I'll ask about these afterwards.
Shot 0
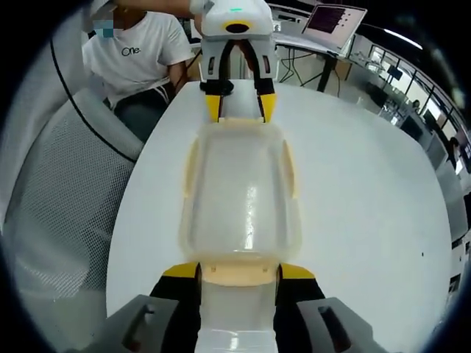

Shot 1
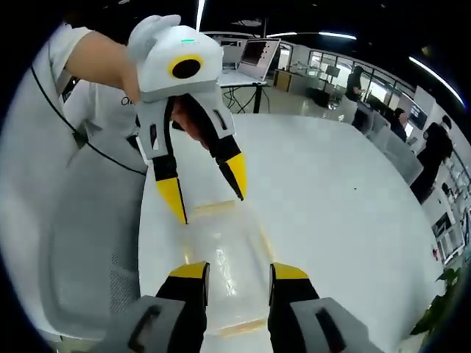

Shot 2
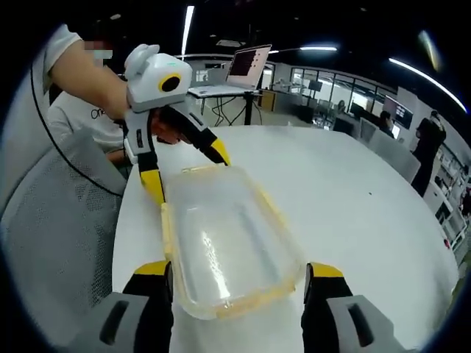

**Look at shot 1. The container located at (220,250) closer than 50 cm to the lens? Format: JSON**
{"estimate": true}

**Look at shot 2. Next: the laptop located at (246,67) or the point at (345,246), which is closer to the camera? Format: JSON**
{"estimate": "point at (345,246)"}

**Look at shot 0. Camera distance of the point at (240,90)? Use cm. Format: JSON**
{"estimate_cm": 32.3}

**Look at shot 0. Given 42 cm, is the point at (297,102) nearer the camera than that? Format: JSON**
{"estimate": true}

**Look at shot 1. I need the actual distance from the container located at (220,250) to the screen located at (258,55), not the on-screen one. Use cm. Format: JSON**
{"estimate_cm": 82.1}

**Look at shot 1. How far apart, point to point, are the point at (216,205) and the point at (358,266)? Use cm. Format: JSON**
{"estimate_cm": 34.6}

